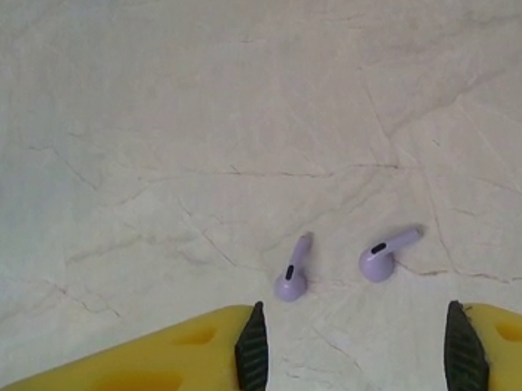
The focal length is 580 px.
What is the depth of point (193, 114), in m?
0.356
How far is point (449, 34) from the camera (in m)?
0.293
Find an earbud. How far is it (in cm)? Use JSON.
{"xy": [376, 261], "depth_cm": 26.7}
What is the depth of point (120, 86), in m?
0.393
